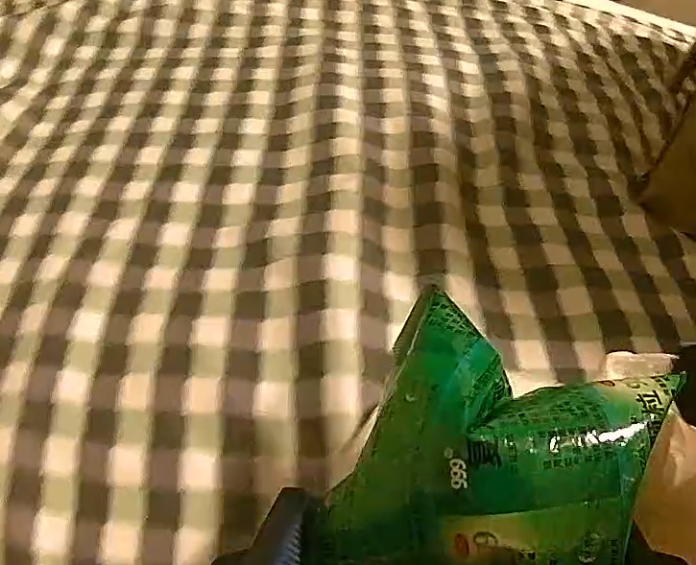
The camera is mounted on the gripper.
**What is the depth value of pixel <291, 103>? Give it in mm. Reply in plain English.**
The distance between the lens and pixel <291, 103> is 236 mm.

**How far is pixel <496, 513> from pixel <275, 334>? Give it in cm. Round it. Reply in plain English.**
The distance of pixel <496, 513> from pixel <275, 334> is about 9 cm.

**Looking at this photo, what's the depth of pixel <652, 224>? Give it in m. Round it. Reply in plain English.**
Pixel <652, 224> appears at a camera distance of 0.21 m.

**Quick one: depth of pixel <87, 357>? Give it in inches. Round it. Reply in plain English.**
Pixel <87, 357> lies at roughly 6 in from the camera.

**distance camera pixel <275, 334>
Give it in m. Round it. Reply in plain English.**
The z-distance from the camera to pixel <275, 334> is 0.16 m.

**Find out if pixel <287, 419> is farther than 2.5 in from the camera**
Yes.

